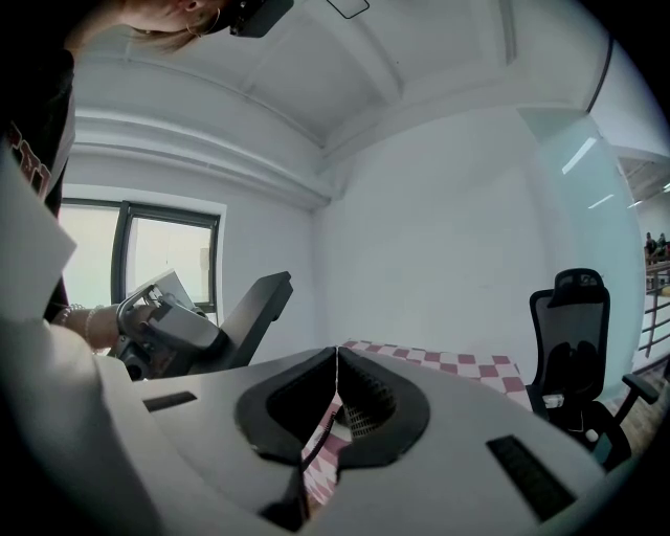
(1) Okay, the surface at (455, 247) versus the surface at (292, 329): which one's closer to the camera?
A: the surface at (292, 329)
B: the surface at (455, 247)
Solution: B: the surface at (455, 247)
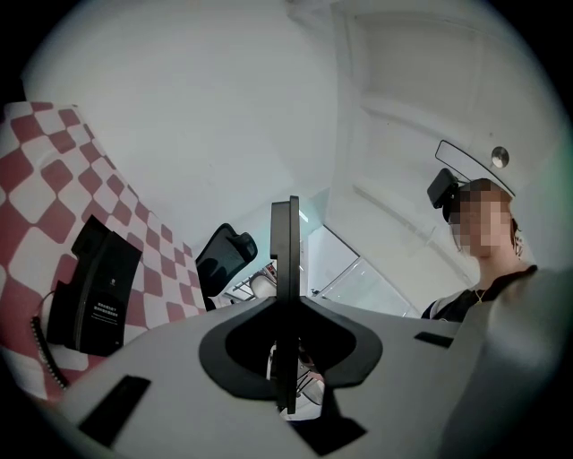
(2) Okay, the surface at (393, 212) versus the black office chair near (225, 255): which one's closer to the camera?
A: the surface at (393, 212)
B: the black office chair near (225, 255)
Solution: B: the black office chair near (225, 255)
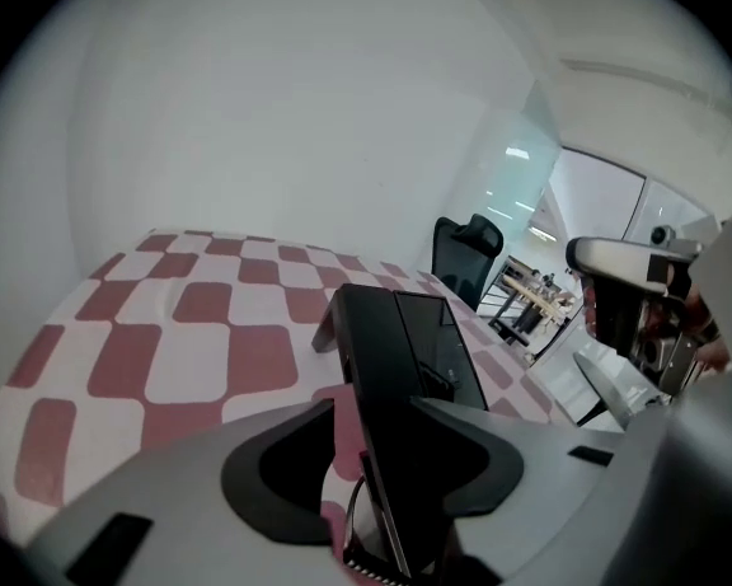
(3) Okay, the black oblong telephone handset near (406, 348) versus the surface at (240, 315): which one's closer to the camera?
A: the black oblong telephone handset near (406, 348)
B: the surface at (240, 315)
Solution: A: the black oblong telephone handset near (406, 348)
